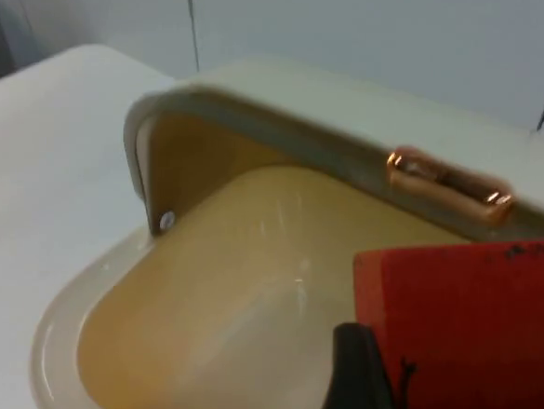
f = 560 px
**What's the camera-distance offset of the spot at pixel (203,351) beyond the block seen at (472,327)? [millimetres]**
339mm

**At what distance from the camera does the spot at pixel (8,337) appear? [millimetres]**
458mm

**Does the camera see the spot at pixel (446,272) at a greater distance than the spot at pixel (270,32)?**
no

**How far back from the lens is the spot at pixel (438,309)? [millimetres]**
102mm

**What depth would a depth sensor at the camera report for the spot at pixel (201,395)? [millimetres]**
421mm

**Compute the norm of the vector from the spot at pixel (201,395) to the block seen at (472,327). [millimetres]**
353mm

**How far does the spot at pixel (497,84) lie from the point of view of this shot? [millimetres]**
467mm

